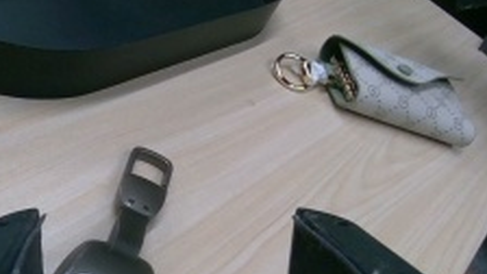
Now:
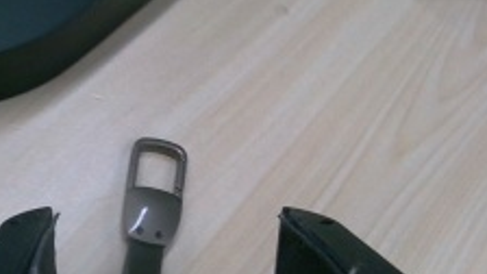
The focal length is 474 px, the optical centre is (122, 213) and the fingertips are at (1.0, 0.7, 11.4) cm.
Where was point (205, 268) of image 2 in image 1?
[178, 250]
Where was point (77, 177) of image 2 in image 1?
[84, 162]
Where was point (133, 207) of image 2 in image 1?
[128, 186]
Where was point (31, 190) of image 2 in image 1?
[45, 161]
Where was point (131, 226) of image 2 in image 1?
[124, 198]
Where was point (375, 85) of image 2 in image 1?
[315, 165]
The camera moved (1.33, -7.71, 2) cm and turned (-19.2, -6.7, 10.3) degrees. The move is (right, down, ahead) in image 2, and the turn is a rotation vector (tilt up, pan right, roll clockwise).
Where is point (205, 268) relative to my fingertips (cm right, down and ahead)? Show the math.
Match in image 1: (178, 250)
Lens distortion: small
Corrected for the turn = (178, 250) rotated by (19.2, 6.7, -10.3) degrees = (230, 71)
Shift in y = 71 - 268 = -197 px
Pixels from centre = 71 - 213 = -142 px
Depth = (focal length × move down - pixels from centre × move ahead) / shift = (474 × (-7.71) - (-142) × 2) / (-197) = (-3654.54 - (-284)) / (-197) = -3370.54 / (-197) = 17.1 cm
Right of the camera = (x - centre x) × depth / focal length = (205 - 122) × 17.1 / 474 = 3.0 cm
Down from the camera = (y - centre y) × depth / focal length = (268 - 213) × 17.1 / 474 = 2.0 cm
Offset = (right, down, depth) - fingertips = (3.0, 2.0, 17.1) - (1.0, 0.7, 11.4) = (2.0, 1.3, 5.7) cm
Would the fingertips close on that exact spot? no
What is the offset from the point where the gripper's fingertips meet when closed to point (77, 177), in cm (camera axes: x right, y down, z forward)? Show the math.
Match in image 1: (84, 162)
Lens distortion: small
Corrected for the turn = (84, 162) rotated by (19.2, 6.7, -10.3) degrees = (114, -7)
Shift in y = -7 - 177 = -184 px
Pixels from centre = -7 - 213 = -220 px
Depth = (focal length × move down - pixels from centre × move ahead) / shift = (474 × (-7.71) - (-220) × 2) / (-184) = (-3654.54 - (-440)) / (-184) = -3214.54 / (-184) = 17.5 cm
Right of the camera = (x - centre x) × depth / focal length = (77 - 122) × 17.5 / 474 = -1.7 cm
Down from the camera = (y - centre y) × depth / focal length = (177 - 213) × 17.5 / 474 = -1.3 cm
Offset = (right, down, depth) - fingertips = (-1.7, -1.3, 17.5) - (1.0, 0.7, 11.4) = (-2.7, -2.0, 6.1) cm
Would the fingertips close on that exact spot? no
